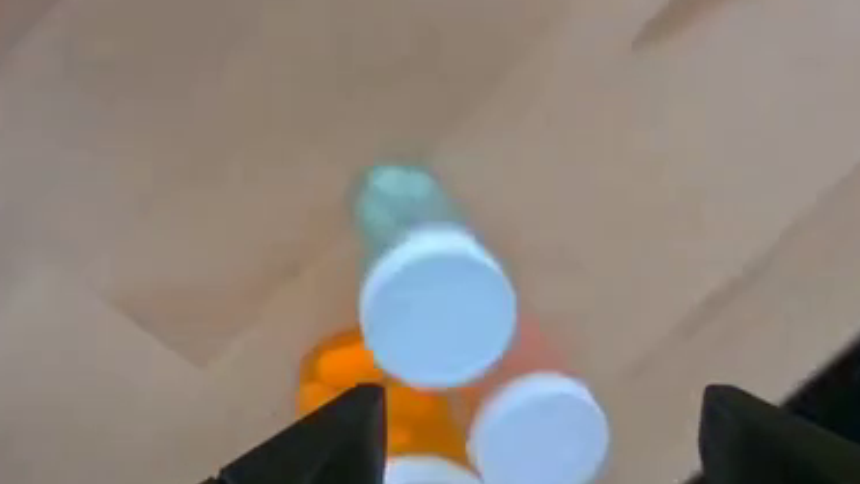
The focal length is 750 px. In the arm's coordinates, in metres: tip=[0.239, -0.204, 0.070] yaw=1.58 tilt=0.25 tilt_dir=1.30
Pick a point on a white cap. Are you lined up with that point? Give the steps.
White cap: pixel (434, 286)
Spot straight below the gripper: (500, 322)
Error right in the image ≈ -0.013 m
Error up in the image ≈ 0.008 m
Image right, in the arm's axes = (cos(yaw), sin(yaw)) = (cos(1.58), sin(1.58)) = (-0.009, 1.000)
Image up, in the arm's axes = (-sin(yaw), cos(yaw)) = (-1.000, -0.009)
Move = error right * image right + error up * image up = -0.013 * (-0.009, 1.000) + 0.008 * (-1.000, -0.009) = (-0.008, -0.013) m
New position = tip + move = (0.239, -0.204) + (-0.008, -0.013) = (0.231, -0.217) m
Length of the move = sqrt((-0.008)^2 + (-0.013)^2) = 0.015 m
Lined up (within 0.02 m)? 0.015 < 0.02, so yes
